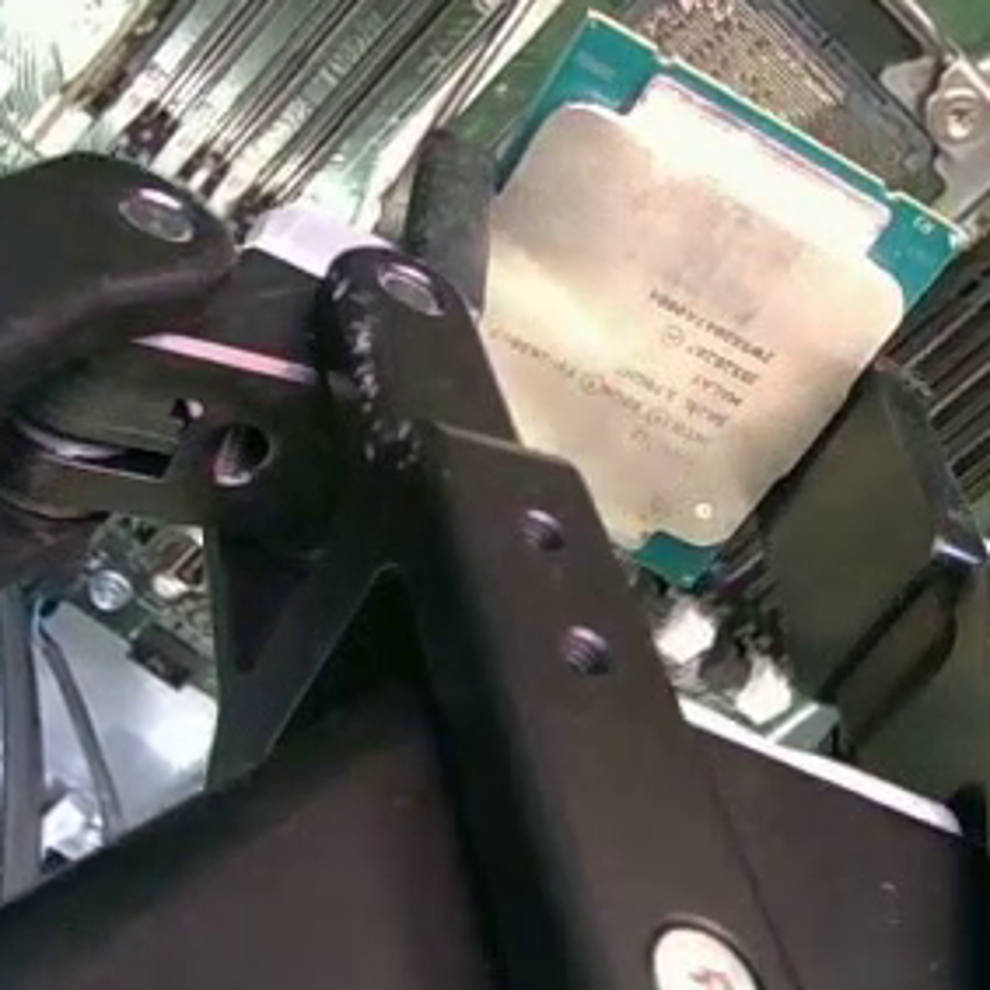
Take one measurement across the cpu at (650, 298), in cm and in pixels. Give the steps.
Physical size ≈ 4.3 cm
Edges: (494, 202), (833, 411)
Size in pixels = √((833 − 494)² + (411 − 202)²) = 398 px
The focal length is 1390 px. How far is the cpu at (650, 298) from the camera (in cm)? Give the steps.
Distance from the camera = focal length × physical size / size in pixels = 1390 × 4.3 / 398 = 15.0 cm
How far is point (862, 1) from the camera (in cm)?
21.5
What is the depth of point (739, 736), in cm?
8.9
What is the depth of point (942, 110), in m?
0.218
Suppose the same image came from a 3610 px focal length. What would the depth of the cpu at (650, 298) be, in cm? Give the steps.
Distance from the camera = focal length × physical size / size in pixels = 3610 × 4.3 / 398 = 39.0 cm
